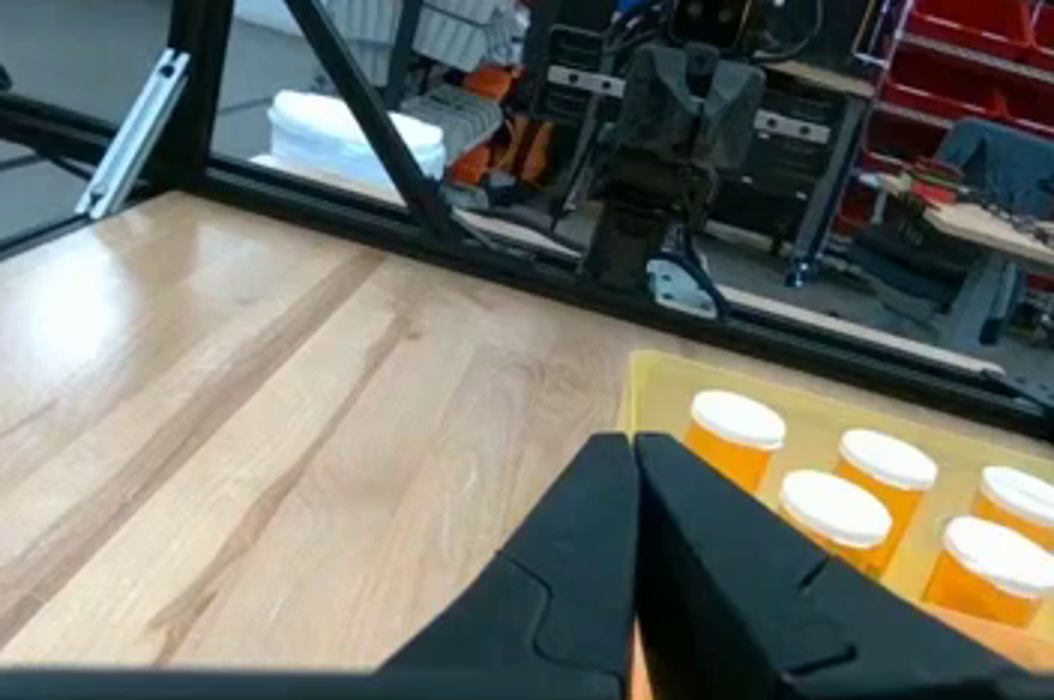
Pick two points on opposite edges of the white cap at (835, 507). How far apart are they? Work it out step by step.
Real size ≈ 4.4 cm
Edge pixels: (784, 484), (887, 531)
Size in the image = √((887 - 784)² + (531 - 484)²) = 113 px
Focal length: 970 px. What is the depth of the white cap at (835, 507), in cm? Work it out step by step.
Distance from the camera = focal length · real size / size in the image = 970 · 4.4 / 113 = 37.8 cm
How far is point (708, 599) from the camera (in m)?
0.072
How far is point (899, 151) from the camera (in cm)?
392.7
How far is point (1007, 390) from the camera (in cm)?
78.9
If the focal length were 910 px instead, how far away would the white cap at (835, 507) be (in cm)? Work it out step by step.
Distance from the camera = focal length · real size / size in the image = 910 · 4.4 / 113 = 35.4 cm
